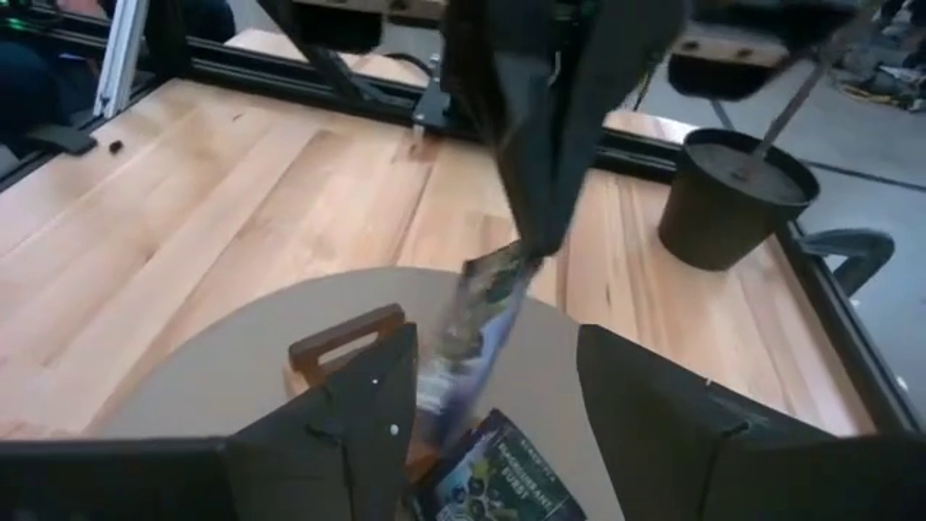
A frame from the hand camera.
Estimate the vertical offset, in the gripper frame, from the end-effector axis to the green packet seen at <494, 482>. 11.0 centimetres down
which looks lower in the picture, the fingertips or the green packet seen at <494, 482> the green packet seen at <494, 482>
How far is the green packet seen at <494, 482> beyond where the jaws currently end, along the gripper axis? 6.7 centimetres
